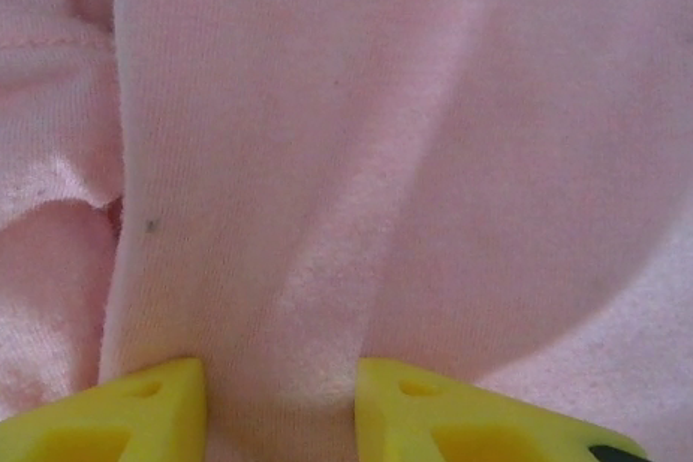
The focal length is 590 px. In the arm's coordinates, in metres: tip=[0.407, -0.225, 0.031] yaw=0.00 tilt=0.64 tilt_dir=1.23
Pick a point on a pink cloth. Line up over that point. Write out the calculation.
Pink cloth: at (404, 72)
Where the gripper would land: (279, 390)
Error right in the picture: about 0.019 m
Error up in the picture: about 0.050 m
Picture right, in the arm's axes = (cos(yaw), sin(yaw)) = (cos(0.00), sin(0.00)) = (1.000, 0.000)
Picture up, in the arm's axes = (-sin(yaw), cos(yaw)) = (0.000, 1.000)
Move = error right * picture right + error up * picture up = 0.019 * (1.000, 0.000) + 0.050 * (0.000, 1.000) = (0.019, 0.050) m
Target = tip + move = (0.407, -0.225) + (0.019, 0.050) = (0.426, -0.175) m
Length of the move = sqrt(0.019^2 + 0.050^2) = 0.053 m
Lined up already (within 0.02 m)? 0.053 >= 0.02, so no
